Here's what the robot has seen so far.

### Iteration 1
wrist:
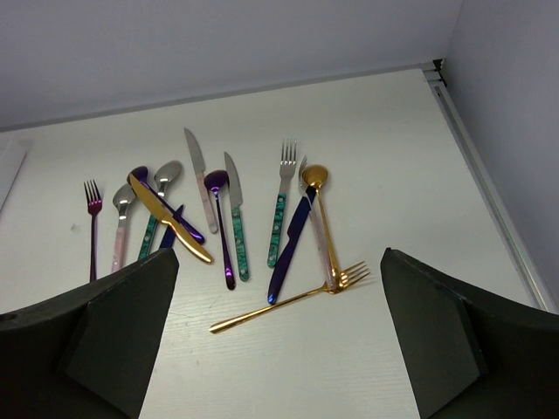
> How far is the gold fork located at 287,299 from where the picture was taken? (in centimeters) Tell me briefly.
Looks like 43.3cm.
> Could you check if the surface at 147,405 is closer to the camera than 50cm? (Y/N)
Y
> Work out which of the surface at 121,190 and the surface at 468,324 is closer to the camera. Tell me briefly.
The surface at 468,324 is closest.

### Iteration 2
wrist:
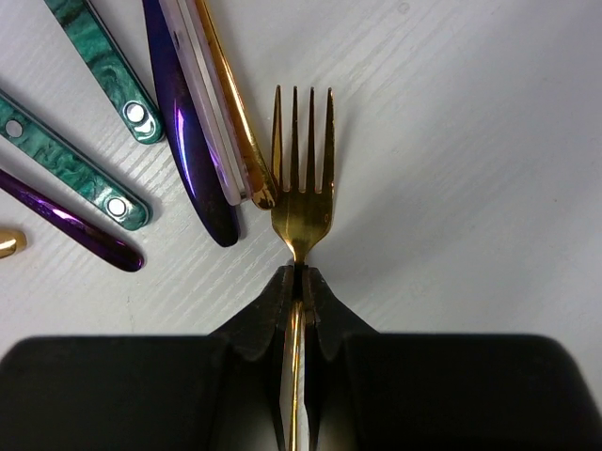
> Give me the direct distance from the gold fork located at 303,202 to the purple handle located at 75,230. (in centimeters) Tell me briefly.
It's about 9.1cm.
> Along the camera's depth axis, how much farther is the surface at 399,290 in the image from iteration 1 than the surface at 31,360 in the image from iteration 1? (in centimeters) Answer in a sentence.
The surface at 399,290 in the image from iteration 1 is 6.0cm farther back.

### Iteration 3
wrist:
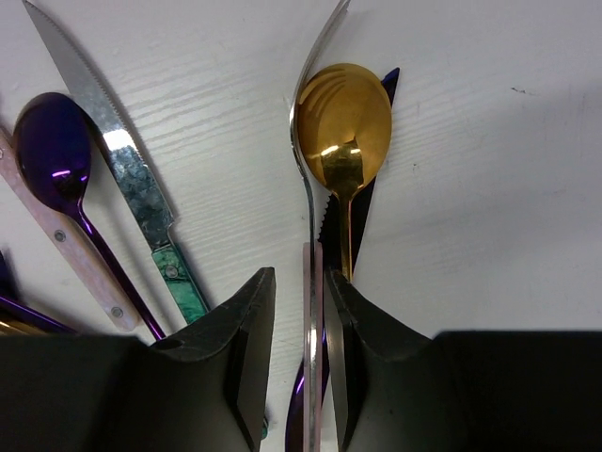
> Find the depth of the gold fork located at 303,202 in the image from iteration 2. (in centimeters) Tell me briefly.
About 13.8cm.
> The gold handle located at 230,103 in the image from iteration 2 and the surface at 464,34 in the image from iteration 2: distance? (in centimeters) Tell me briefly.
Estimated: 8.2cm.
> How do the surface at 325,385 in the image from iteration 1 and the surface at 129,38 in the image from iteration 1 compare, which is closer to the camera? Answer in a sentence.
The surface at 325,385 in the image from iteration 1 is nearer.
